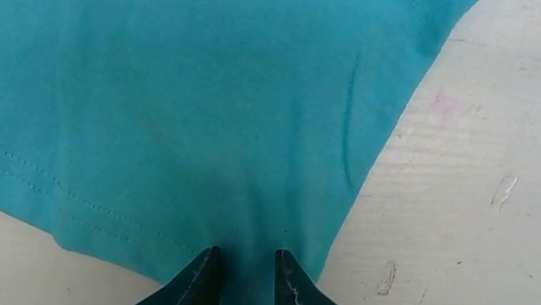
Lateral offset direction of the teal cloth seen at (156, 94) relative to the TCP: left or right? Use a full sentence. To line up with the teal cloth seen at (156, 94), the gripper must shift left.
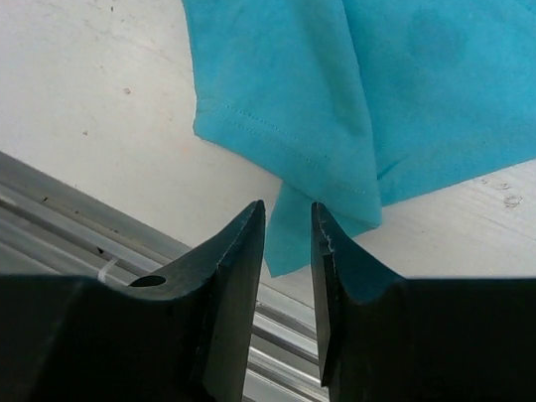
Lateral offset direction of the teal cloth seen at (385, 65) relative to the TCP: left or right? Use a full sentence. To line up with the teal cloth seen at (385, 65), the gripper must shift right.
